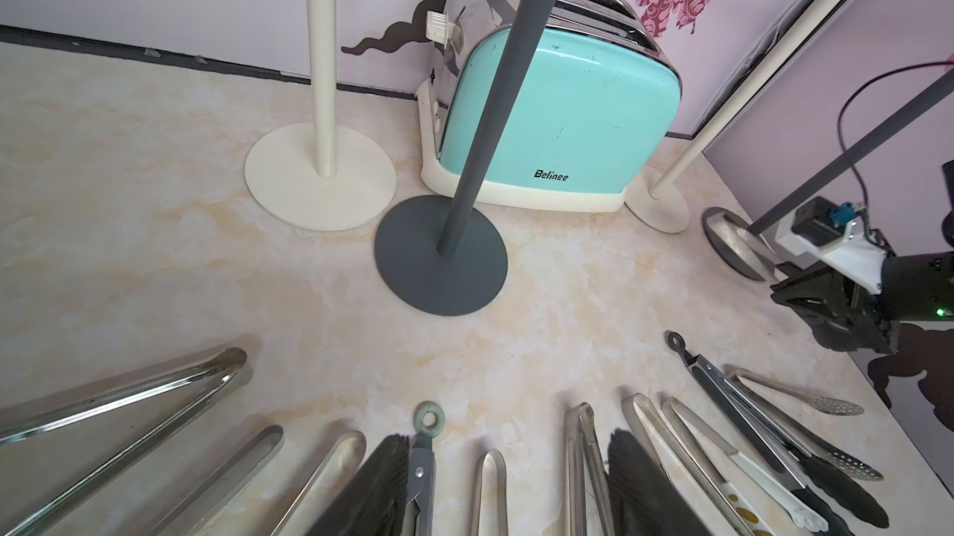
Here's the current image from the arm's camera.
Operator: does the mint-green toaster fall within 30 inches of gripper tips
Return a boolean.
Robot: true
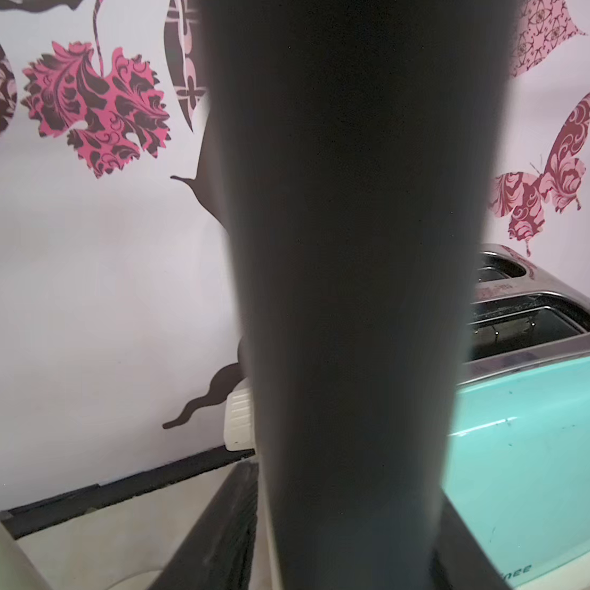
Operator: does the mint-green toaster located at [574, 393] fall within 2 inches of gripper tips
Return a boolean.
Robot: false
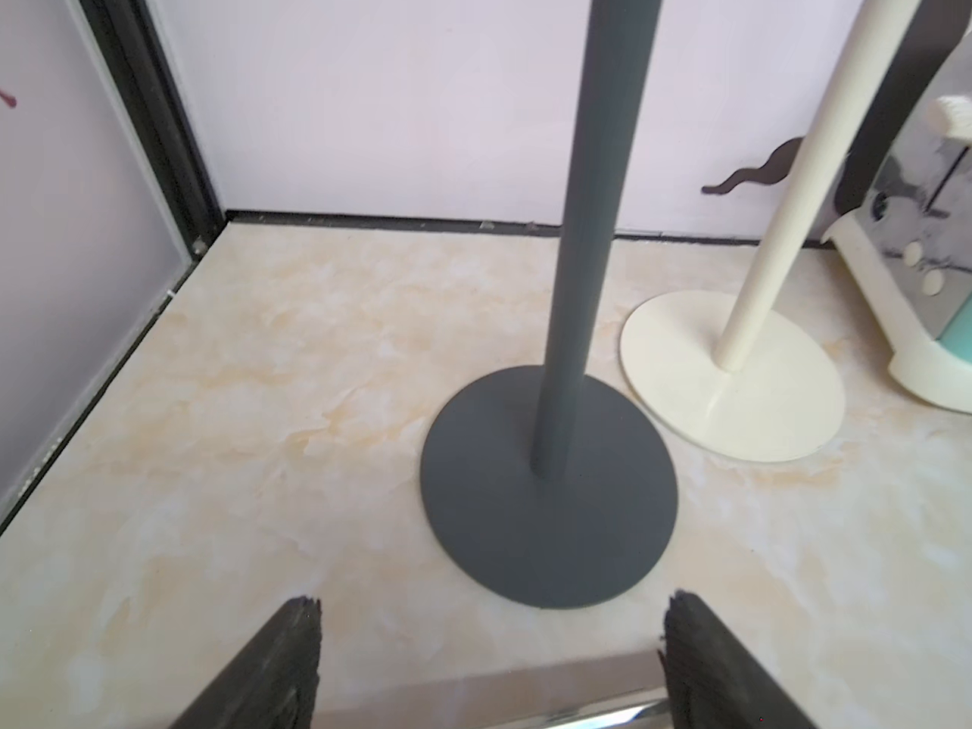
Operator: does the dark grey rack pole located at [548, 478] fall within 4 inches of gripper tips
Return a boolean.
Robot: false
